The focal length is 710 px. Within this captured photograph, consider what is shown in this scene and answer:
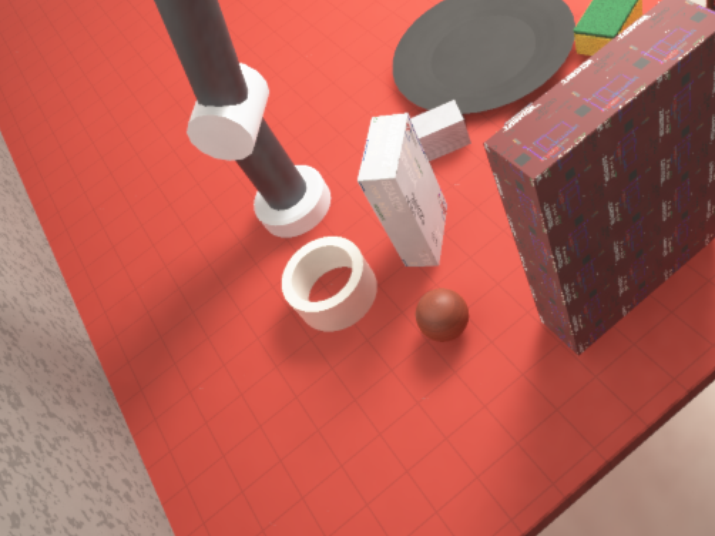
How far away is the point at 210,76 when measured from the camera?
73.0cm

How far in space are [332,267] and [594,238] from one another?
372mm

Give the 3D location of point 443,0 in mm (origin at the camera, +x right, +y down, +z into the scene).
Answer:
(129, -400, 1055)

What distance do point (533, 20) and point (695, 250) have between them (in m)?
0.435

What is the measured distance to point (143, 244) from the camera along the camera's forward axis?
1027mm

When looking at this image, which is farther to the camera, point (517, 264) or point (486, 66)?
point (486, 66)

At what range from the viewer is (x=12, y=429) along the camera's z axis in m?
0.622

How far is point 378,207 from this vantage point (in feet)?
2.447

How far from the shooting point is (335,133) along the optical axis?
1009 millimetres

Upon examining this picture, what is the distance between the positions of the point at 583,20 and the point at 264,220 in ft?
1.584

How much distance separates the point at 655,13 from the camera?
528 mm

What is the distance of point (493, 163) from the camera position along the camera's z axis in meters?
0.531

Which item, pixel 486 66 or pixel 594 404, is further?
pixel 486 66

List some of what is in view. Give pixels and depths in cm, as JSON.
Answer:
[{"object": "box", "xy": [618, 168], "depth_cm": 53.8}, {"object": "plate", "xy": [483, 47], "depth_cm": 98.9}, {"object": "ball", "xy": [442, 315], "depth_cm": 72.7}]

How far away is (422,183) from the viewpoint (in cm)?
77.7

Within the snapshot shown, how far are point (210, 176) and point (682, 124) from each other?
0.692m

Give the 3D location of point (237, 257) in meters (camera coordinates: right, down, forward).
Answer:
(-0.158, -0.014, 0.948)
